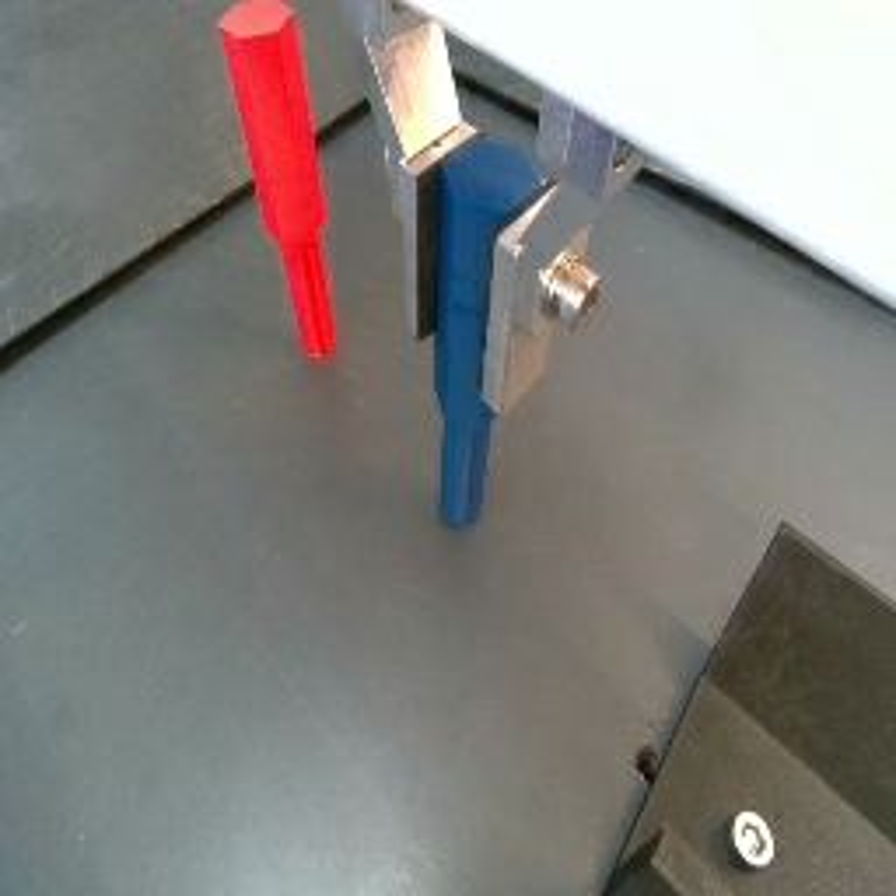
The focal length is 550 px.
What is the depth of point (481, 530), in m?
0.194
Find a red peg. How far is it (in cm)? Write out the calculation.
Position in the image: (281, 176)
Opposite edges: (257, 185), (315, 172)
Size in pixels = √((315 - 257)² + (185 - 172)²) = 59 px
Physical size ≈ 2.0 cm
Distance from the camera = focal length · physical size / size in pixels = 550 · 2.0 / 59 = 18.6 cm
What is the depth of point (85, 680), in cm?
17.1
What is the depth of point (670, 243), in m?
0.269
